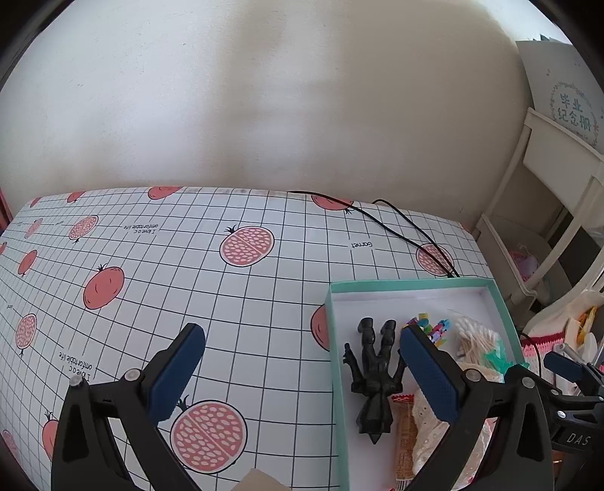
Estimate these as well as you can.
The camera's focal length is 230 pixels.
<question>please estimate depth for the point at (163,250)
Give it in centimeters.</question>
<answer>25.4</answer>
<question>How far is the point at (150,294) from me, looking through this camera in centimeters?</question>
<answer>21.2</answer>
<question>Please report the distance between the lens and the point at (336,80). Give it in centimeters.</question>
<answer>26.9</answer>
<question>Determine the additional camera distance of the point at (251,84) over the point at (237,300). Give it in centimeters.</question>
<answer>5.7</answer>
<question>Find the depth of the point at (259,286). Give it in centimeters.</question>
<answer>23.7</answer>
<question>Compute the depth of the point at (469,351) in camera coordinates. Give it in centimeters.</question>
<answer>17.4</answer>
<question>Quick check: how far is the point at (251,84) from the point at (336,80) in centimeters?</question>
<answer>13.0</answer>
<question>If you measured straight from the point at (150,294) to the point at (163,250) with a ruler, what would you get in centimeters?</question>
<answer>6.5</answer>
